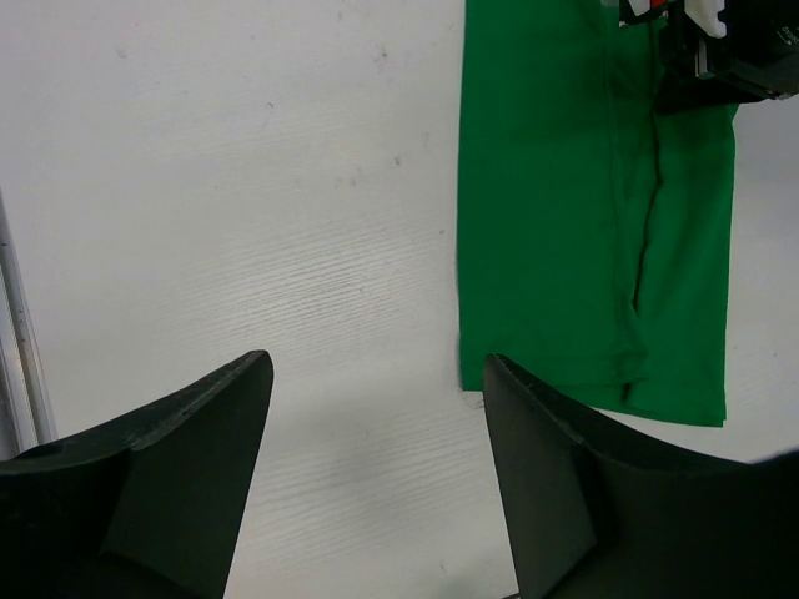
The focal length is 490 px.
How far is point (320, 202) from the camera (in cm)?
35.6
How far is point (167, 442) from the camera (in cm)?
8.5
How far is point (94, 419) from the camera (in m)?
0.327
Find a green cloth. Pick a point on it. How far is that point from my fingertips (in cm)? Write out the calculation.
Where the fingertips would meet: pixel (376, 362), depth ≈ 14.9 cm
Green cloth: pixel (594, 199), depth ≈ 37.5 cm
Forward = object depth - fingertip depth = 37.5 - 14.9 = 22.6 cm
Right of the fingertips ≈ 16.1 cm
Down from the fingertips ≈ -10.0 cm
Straight-line distance = √(forward² + right² + down²) = √(22.6² + 16.1² + (-10.0)²) = 29.5 cm
